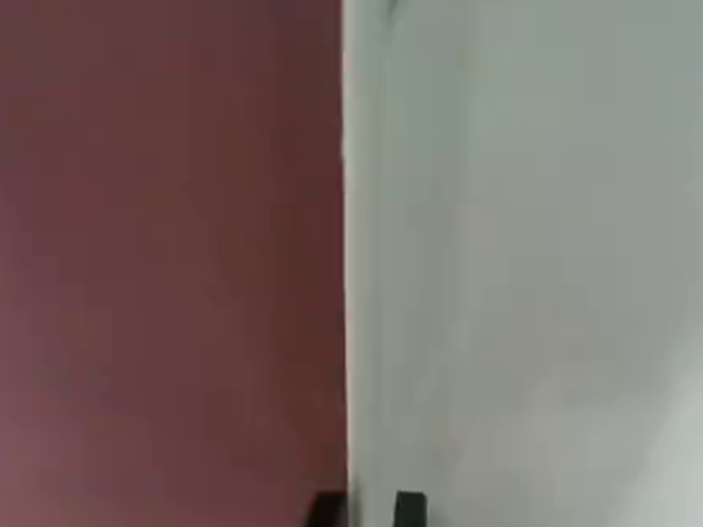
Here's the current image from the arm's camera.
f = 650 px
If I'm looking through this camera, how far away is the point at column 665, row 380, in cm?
~16.4 centimetres.

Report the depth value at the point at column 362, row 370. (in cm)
~15.8 centimetres.

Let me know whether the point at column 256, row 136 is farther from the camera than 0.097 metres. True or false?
True.

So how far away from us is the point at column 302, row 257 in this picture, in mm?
~155 millimetres.

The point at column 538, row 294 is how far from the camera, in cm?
~15.6 centimetres.

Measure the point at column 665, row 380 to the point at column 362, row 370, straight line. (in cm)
~8.2 centimetres.

